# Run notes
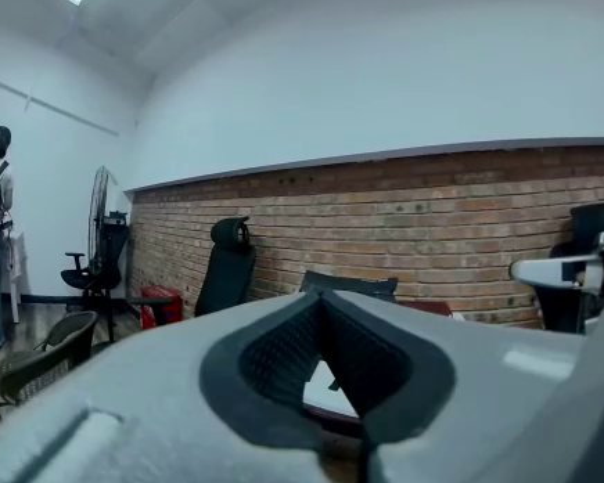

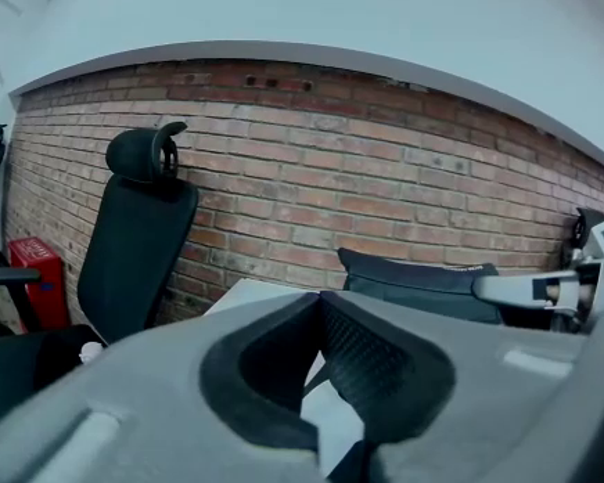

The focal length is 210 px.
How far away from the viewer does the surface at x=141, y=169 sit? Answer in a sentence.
The distance from the camera to the surface at x=141, y=169 comes out to 40.9 cm.
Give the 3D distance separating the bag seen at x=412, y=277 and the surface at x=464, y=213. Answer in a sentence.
The distance separating the bag seen at x=412, y=277 and the surface at x=464, y=213 is roughly 46.5 cm.
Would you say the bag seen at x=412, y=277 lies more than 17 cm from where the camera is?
Yes
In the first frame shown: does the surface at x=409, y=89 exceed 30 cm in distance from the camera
Yes
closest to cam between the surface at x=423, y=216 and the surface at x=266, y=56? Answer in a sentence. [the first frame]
Of the surface at x=423, y=216 and the surface at x=266, y=56, the shallower in depth is the surface at x=423, y=216.
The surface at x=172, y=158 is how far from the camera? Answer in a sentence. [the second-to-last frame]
The depth of the surface at x=172, y=158 is 151.8 cm.
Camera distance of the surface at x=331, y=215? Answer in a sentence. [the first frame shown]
The range from the camera to the surface at x=331, y=215 is 100.3 cm.
